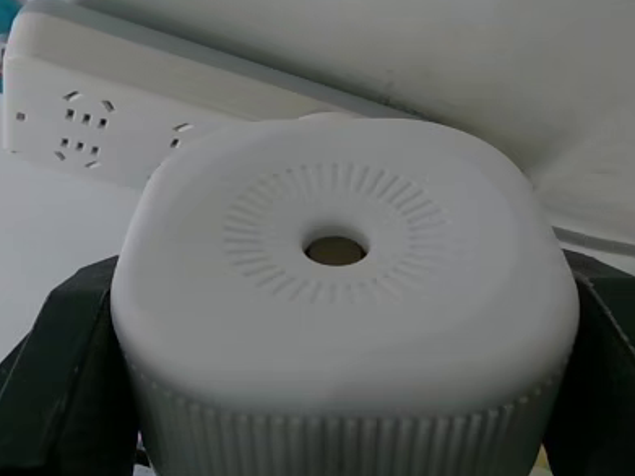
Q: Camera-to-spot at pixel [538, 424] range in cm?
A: 7.5 centimeters.
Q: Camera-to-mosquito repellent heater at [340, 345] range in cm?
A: 6.7 centimeters.
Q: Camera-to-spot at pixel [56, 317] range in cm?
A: 7.4 centimeters.
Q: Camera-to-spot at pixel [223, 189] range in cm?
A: 8.6 centimeters.
